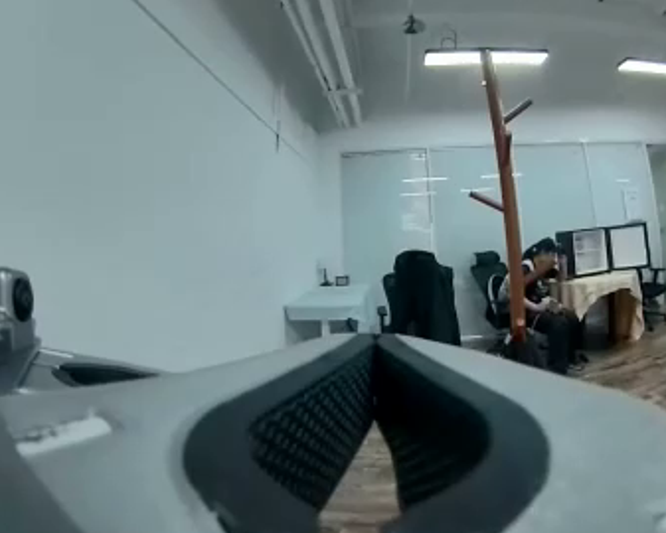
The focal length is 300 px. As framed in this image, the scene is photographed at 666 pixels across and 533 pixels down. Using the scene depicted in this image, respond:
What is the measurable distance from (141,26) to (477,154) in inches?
130.80

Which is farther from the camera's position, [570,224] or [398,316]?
[570,224]

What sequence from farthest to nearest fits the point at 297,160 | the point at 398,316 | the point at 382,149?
the point at 382,149 → the point at 297,160 → the point at 398,316

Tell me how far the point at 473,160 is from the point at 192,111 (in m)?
2.966

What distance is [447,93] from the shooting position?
2.992 metres

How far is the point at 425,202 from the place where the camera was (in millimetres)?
3206

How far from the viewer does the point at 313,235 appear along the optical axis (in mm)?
3173

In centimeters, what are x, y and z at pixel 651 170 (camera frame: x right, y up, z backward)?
(428.3, 101.4, -255.7)

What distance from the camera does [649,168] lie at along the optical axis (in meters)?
2.544

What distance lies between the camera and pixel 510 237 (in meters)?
0.568

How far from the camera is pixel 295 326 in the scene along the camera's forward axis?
2.624 m

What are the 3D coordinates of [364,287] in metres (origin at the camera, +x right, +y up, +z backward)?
(0.322, -0.219, -3.141)

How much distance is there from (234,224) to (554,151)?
359.0 centimetres

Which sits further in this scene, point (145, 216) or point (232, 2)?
point (232, 2)

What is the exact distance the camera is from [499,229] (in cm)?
305.4

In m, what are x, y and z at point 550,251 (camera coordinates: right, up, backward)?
(1.885, 0.041, -2.235)

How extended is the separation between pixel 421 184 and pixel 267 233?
194.2 cm

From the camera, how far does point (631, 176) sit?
262.4 centimetres

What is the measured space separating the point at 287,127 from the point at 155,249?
5.643 ft

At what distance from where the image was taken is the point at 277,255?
7.543 feet

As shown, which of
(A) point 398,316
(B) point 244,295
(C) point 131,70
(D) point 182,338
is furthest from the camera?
(A) point 398,316

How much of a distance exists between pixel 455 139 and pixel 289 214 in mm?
2134

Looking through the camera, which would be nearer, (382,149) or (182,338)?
(182,338)
